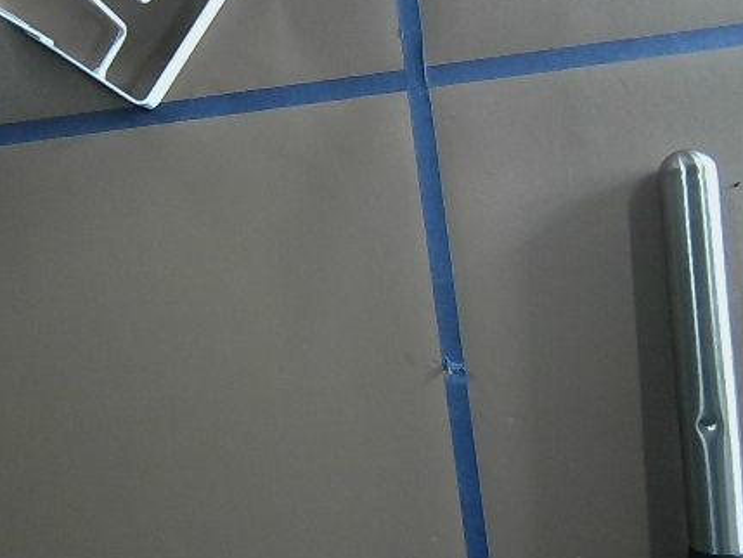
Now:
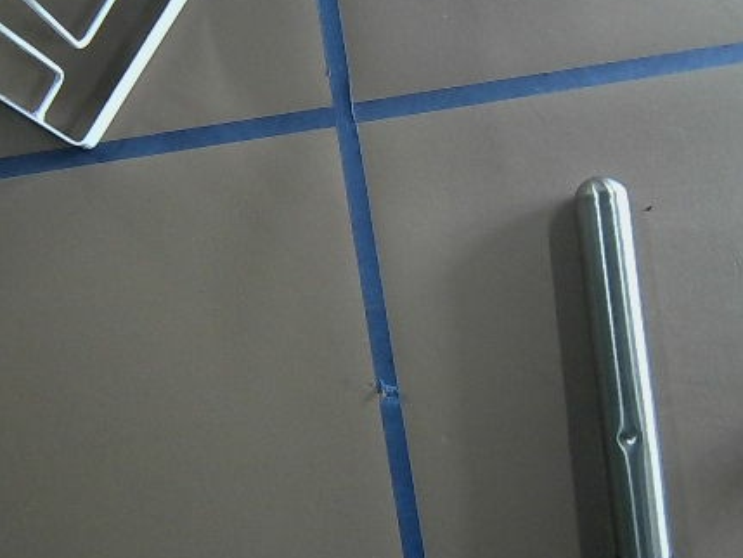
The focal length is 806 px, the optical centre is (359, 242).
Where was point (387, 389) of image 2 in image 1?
[452, 366]
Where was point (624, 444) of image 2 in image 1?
[703, 431]
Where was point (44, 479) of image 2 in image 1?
[98, 447]
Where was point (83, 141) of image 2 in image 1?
[145, 100]
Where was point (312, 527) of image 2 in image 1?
[372, 506]
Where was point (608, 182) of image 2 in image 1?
[697, 156]
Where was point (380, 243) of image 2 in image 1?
[450, 214]
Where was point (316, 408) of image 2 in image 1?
[379, 383]
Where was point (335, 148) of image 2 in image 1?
[405, 113]
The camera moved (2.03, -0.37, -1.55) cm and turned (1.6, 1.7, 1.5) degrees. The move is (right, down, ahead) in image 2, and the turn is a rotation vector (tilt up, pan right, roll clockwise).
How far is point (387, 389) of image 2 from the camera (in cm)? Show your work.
Match in image 1: (452, 366)
Lens distortion: small
Corrected for the turn = (452, 366) rotated by (-1.6, -1.7, -1.5) degrees = (432, 387)
Shift in x = 432 − 387 = 45 px
Pixels from centre = 432 − 359 = 73 px
Depth = (focal length × move right − pixels from centre × move ahead) ÷ shift = (806 × 2.03 − 73 × (-1.55)) ÷ 45 = (1636.18 − (-113.15)) ÷ 45 = 1749.33 ÷ 45 = 38.9 cm
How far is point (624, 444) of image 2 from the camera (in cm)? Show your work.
Match in image 1: (703, 431)
Lens distortion: small
Corrected for the turn = (703, 431) rotated by (-1.6, -1.7, -1.5) degrees = (682, 444)
Shift in x = 682 − 624 = 58 px
Pixels from centre = 682 − 359 = 323 px
Depth = (focal length × move right − pixels from centre × move ahead) ÷ shift = (806 × 2.03 − 323 × (-1.55)) ÷ 58 = (1636.18 − (-500.65)) ÷ 58 = 2136.83 ÷ 58 = 36.8 cm
